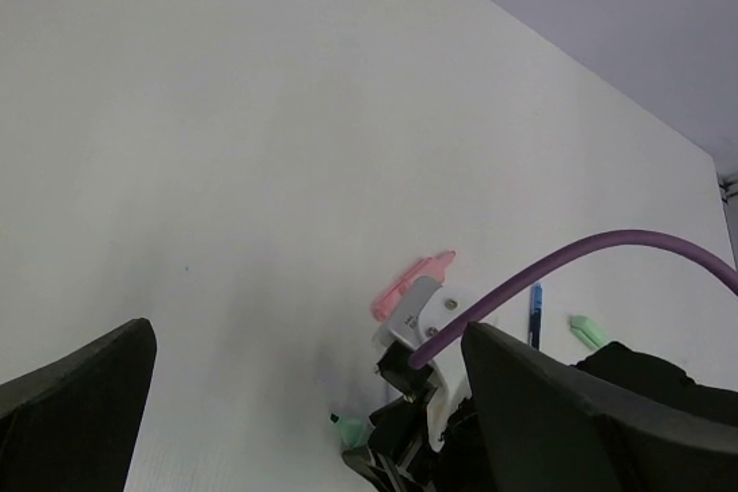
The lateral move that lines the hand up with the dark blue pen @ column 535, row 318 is 217 millimetres right.
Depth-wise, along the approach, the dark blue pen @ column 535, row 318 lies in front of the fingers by 224 millimetres.
